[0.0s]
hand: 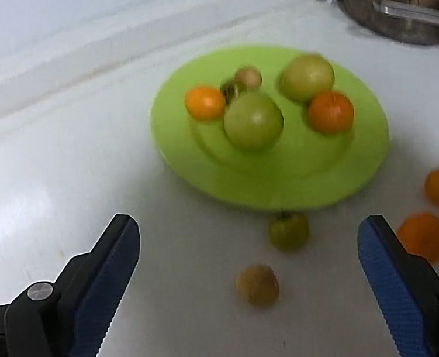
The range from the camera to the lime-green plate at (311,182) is 282 mm.
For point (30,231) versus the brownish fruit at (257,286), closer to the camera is the brownish fruit at (257,286).
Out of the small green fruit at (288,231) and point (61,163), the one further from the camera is point (61,163).
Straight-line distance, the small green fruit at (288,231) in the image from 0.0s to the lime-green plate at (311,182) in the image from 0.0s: 56 mm.
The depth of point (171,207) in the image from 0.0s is 285 mm.
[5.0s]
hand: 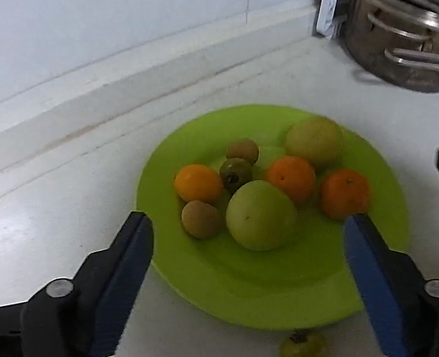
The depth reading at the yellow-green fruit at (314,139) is 289 mm.
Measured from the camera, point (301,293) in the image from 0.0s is 239 mm away.
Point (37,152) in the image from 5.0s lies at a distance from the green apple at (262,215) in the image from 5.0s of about 231 mm.
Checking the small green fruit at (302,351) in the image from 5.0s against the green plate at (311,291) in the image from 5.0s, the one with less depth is the small green fruit.
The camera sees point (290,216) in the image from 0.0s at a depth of 251 mm.
